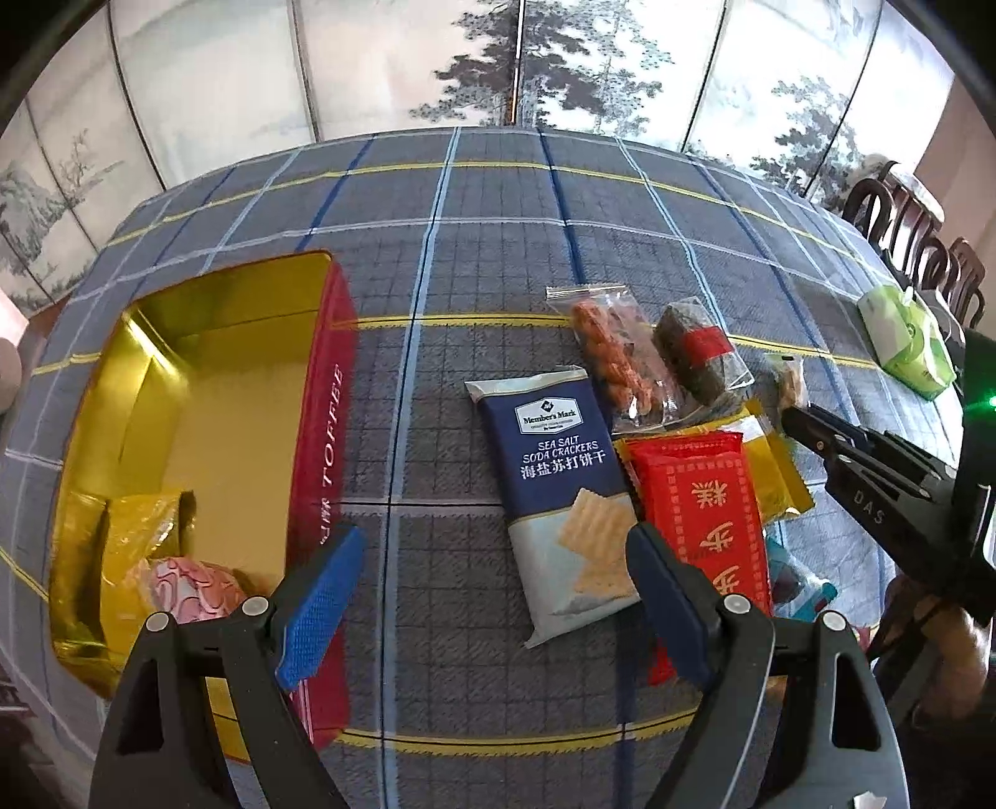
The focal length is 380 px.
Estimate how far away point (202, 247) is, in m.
0.26
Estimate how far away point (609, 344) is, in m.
0.19
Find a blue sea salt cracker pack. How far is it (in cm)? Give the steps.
Pixel: (568, 506)
Opposite edges: (505, 513), (625, 485)
Size in pixels = √((625 − 505)² + (513 − 485)²) = 123 px
Real size ≈ 5.3 cm
Depth = focal length × real size / size in pixels = 380 × 5.3 / 123 = 16.4 cm
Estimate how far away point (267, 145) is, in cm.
65.9
